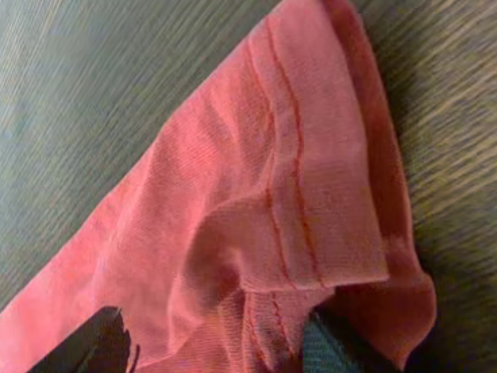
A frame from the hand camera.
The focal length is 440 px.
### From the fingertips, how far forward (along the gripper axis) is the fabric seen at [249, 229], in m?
Looks like 0.007 m.

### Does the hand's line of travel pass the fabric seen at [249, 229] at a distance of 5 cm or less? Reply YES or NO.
YES.

